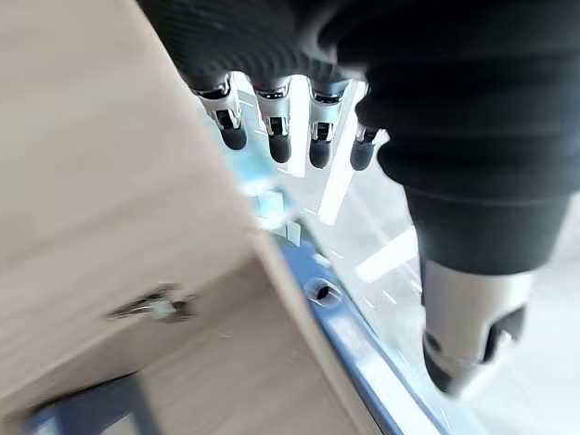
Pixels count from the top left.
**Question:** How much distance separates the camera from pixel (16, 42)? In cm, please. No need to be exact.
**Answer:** 11 centimeters.

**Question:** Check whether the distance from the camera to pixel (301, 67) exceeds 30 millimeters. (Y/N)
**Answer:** Y.

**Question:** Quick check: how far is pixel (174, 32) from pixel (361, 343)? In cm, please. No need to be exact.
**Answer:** 25 centimeters.

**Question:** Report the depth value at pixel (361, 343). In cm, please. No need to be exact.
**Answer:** 25 centimeters.

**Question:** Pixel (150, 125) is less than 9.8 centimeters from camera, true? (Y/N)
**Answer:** N.

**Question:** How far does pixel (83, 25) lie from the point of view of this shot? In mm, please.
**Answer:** 116 millimeters.

